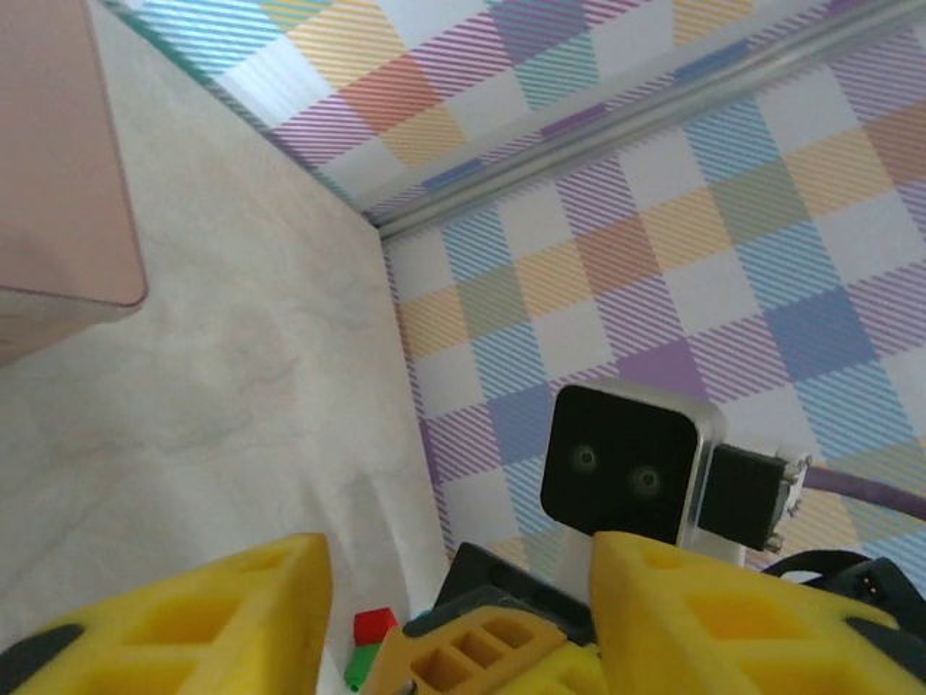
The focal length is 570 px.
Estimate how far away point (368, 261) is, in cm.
73.6
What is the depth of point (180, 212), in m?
0.43
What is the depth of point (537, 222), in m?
0.78
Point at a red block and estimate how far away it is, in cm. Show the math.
Location: (371, 623)
Edge pixels: (354, 631), (396, 622)
Span in pixels = sqrt((396 - 354)^2 + (631 - 622)^2) = 43 px
Physical span ≈ 3.5 cm
Distance from the camera = focal length * physical span / span in pixels = 570 * 3.5 / 43 = 46.4 cm
